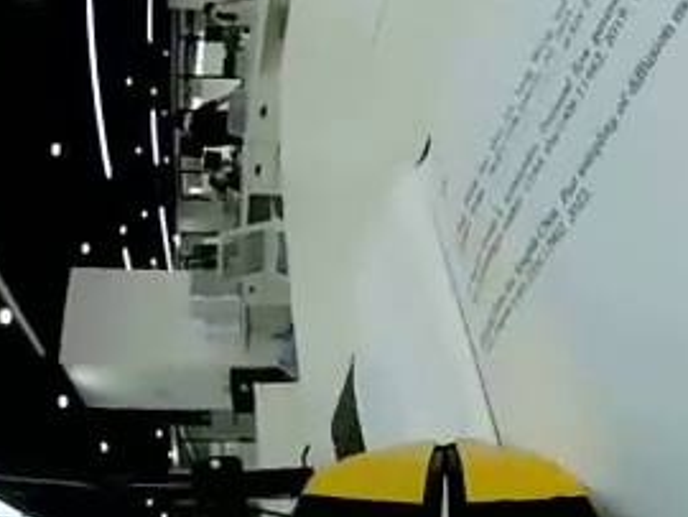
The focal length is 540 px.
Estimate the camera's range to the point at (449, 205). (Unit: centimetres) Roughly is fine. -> ~15 centimetres
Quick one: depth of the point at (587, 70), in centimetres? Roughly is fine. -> ~8 centimetres
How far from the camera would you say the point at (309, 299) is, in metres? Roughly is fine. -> ~0.52 metres
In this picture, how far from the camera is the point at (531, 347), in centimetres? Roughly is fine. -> ~10 centimetres
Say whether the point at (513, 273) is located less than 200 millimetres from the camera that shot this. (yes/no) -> yes
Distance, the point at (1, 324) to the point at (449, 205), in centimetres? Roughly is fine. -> ~448 centimetres
